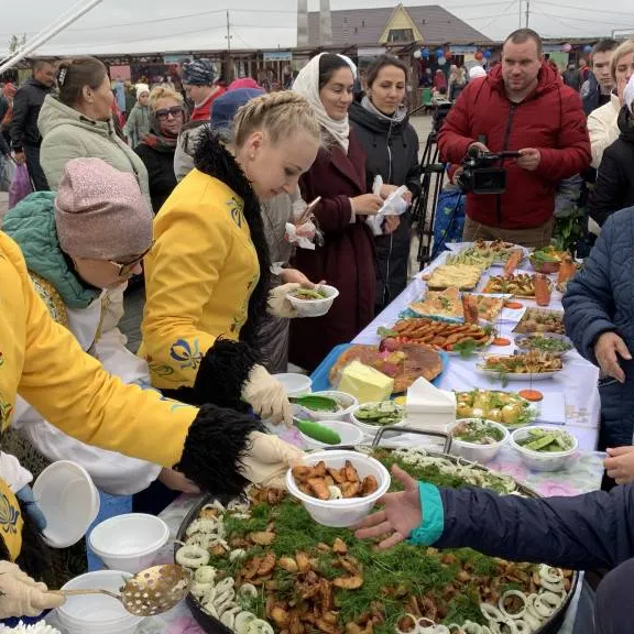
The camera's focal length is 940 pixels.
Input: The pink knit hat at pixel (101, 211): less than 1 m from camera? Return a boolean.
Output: false
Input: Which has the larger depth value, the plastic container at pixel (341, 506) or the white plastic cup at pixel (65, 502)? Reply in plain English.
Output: Comparing how far the plastic container at pixel (341, 506) and the white plastic cup at pixel (65, 502) are from the camera, the farther is the white plastic cup.
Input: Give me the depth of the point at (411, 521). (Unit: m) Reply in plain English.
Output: The scene depth at the point at (411, 521) is 1.49 m.
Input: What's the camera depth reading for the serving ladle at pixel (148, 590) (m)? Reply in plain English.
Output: The serving ladle at pixel (148, 590) appears at a camera distance of 1.45 m.
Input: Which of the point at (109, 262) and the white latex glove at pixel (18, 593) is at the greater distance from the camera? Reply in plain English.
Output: Seen from the camera, of the point at (109, 262) and the white latex glove at pixel (18, 593) the further one is the point at (109, 262).
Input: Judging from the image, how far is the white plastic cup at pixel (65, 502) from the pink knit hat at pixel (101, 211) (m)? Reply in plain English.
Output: The distance from the white plastic cup at pixel (65, 502) to the pink knit hat at pixel (101, 211) is 0.55 m.
